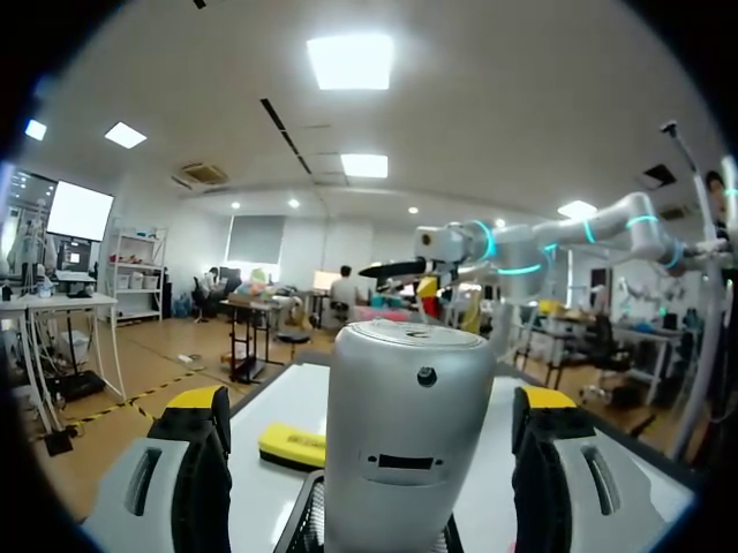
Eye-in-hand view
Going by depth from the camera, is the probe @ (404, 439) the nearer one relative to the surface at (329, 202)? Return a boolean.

True

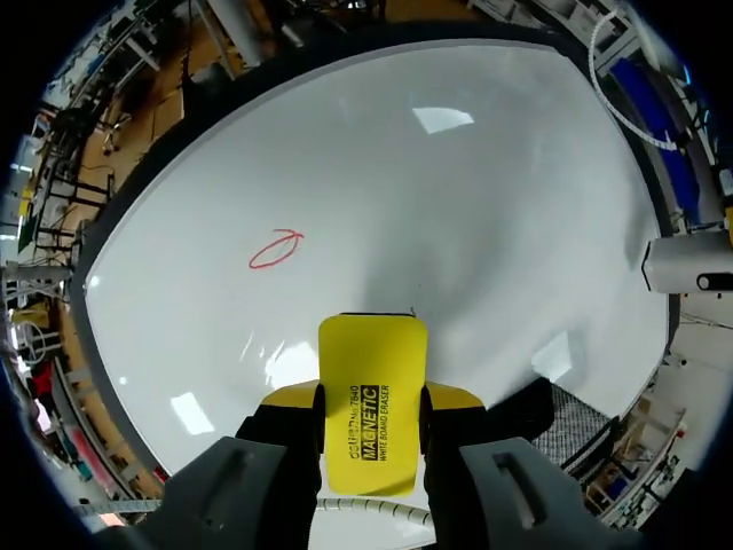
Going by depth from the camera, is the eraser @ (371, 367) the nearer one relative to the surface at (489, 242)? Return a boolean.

True

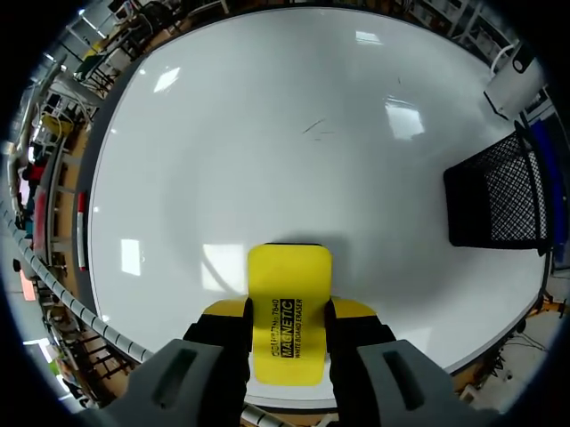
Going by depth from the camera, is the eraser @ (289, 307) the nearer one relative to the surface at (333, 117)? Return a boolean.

True

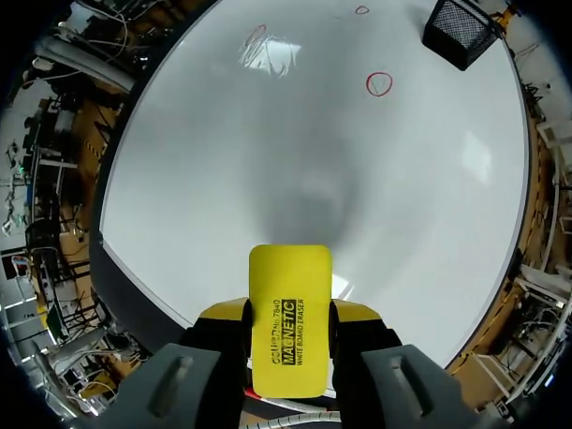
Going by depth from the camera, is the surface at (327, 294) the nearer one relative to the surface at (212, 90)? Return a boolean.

True

